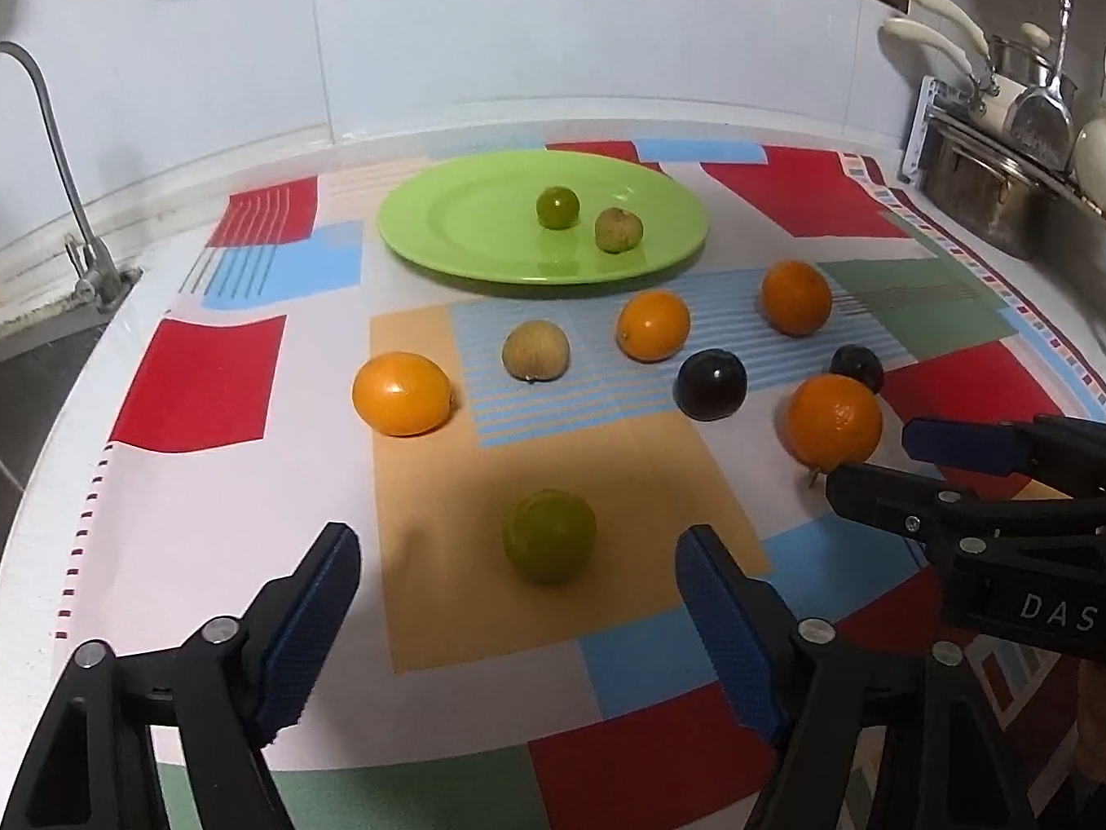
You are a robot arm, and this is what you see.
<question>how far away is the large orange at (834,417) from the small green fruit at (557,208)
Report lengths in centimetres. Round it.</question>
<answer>Roughly 21cm.</answer>
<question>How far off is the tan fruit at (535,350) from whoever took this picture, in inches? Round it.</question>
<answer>The tan fruit at (535,350) sits about 8in away.</answer>
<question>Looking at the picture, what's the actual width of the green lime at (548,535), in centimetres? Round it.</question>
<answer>Something like 3cm.</answer>
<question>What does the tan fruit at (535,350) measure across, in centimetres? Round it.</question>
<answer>It measures about 3cm.</answer>
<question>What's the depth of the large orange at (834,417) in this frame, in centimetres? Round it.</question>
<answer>The camera is 15cm from the large orange at (834,417).</answer>
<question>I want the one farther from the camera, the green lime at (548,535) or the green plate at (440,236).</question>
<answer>The green plate is further away.</answer>
